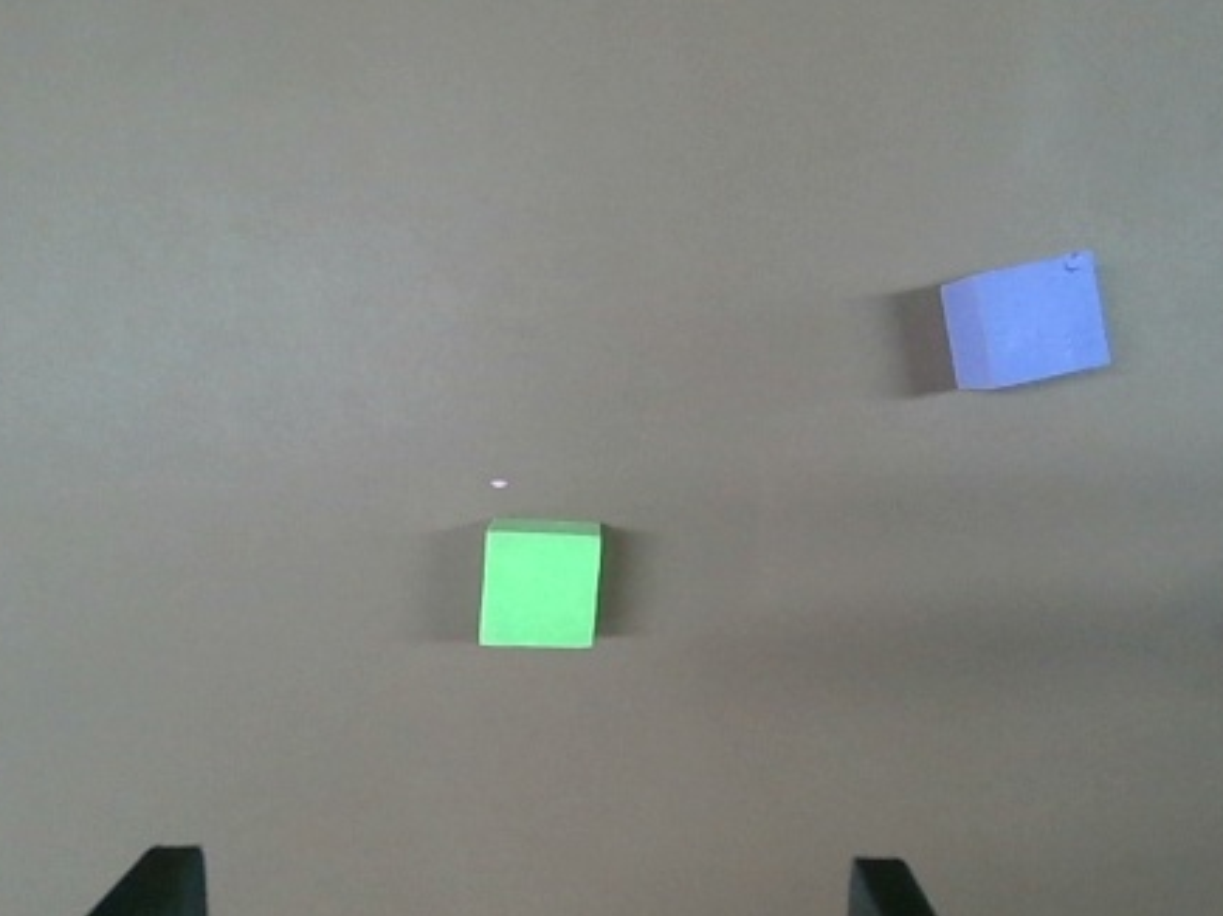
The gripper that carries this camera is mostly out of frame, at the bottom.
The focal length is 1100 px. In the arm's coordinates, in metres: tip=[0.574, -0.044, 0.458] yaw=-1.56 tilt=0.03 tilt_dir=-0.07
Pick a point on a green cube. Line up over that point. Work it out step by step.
Green cube: at (542, 565)
Where the gripper would land: (577, 574)
Error right in the image ≈ -0.018 m
Error up in the image ≈ 0.005 m
Image right, in the arm's axes = (cos(yaw), sin(yaw)) = (cos(-1.56), sin(-1.56)) = (0.011, -1.000)
Image up, in the arm's axes = (-sin(yaw), cos(yaw)) = (1.000, 0.011)
Move = error right · image right + error up · image up = -0.018 · (0.011, -1.000) + 0.005 · (1.000, 0.011) = (0.005, 0.018) m
Target = tip + move = (0.574, -0.044) + (0.005, 0.018) = (0.579, -0.026) m
Length of the move = √(0.005² + 0.018²) = 0.019 m
Lined up before the move (within 0.02 m)? 0.019 < 0.02, so yes
